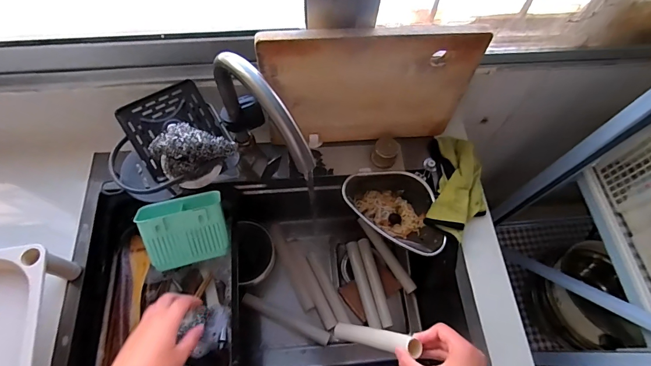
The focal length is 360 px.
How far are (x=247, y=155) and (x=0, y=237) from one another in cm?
67.5

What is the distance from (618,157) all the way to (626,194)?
0.07 meters

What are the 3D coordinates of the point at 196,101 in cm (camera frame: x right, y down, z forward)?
(-20.2, -12.8, 56.0)

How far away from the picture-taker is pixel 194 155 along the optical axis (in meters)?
0.51

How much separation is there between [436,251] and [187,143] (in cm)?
46.0

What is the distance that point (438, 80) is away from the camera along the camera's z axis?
0.59 m

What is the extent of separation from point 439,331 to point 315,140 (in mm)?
399

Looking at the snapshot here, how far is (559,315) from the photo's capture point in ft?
2.94

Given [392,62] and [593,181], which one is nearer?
[392,62]

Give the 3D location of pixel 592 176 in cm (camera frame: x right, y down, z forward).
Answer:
(53.6, -1.3, 71.9)

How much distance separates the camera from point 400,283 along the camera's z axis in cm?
80.6

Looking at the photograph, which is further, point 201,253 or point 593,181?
point 593,181

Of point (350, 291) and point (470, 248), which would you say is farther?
point (350, 291)

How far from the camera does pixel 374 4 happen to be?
0.48 meters

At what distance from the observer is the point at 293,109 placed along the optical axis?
2.035 ft

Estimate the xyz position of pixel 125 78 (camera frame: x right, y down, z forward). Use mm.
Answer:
(-336, -174, 601)

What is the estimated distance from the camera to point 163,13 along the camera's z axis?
1.00 meters

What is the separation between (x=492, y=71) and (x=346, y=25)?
286mm

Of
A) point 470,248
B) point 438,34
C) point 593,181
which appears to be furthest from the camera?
point 593,181

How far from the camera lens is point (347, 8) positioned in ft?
1.62

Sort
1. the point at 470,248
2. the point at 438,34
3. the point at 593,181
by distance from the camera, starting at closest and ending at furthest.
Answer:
the point at 438,34, the point at 470,248, the point at 593,181

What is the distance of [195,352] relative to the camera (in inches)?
23.61

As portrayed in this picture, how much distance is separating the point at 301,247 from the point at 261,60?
461 mm
